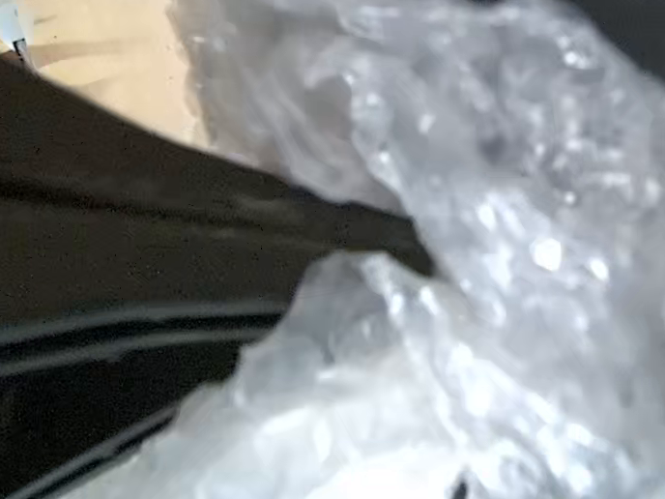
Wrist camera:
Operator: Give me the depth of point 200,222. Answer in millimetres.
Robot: 74 mm
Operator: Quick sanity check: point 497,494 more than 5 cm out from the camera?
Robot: yes
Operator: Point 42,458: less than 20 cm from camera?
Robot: yes
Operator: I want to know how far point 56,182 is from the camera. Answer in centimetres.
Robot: 7.0 cm
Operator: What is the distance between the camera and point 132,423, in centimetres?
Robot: 9.5 cm
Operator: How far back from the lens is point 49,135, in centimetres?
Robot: 7.2 cm
